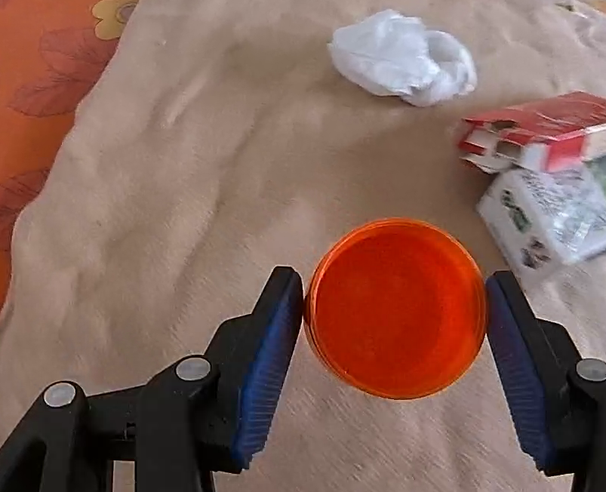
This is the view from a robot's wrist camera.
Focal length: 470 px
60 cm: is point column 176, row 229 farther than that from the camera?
No.
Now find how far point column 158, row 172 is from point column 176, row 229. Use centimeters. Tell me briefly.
Around 3.6 cm.
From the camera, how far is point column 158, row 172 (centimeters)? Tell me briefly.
24.7 cm or so.
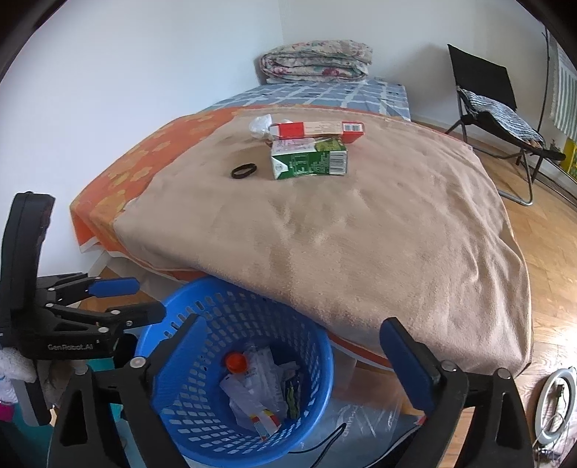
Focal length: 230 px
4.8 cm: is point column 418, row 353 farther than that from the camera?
Yes.
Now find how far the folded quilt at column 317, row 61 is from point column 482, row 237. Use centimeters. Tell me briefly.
Around 148.4 cm.
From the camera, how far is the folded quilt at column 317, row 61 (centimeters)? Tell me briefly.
116.9 cm or so.
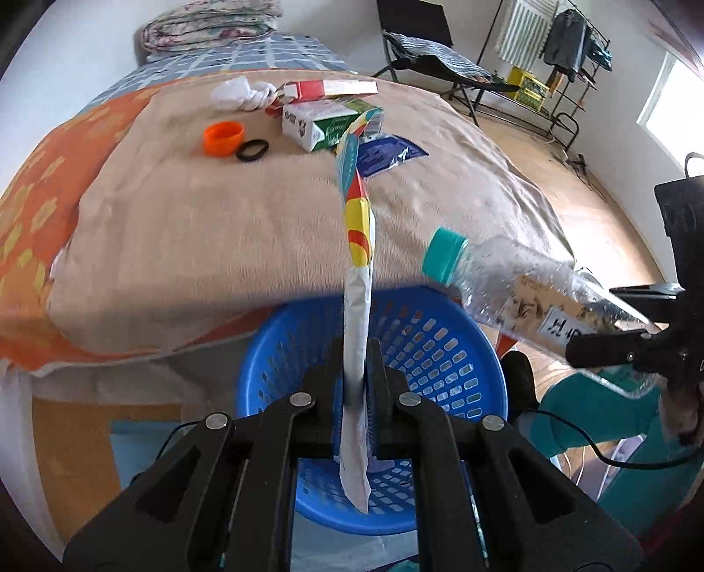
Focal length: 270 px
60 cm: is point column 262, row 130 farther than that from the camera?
No.
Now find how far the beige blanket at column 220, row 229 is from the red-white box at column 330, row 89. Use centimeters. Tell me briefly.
Around 22.1 cm.
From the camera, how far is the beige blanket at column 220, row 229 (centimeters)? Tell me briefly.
20.2 cm or so.
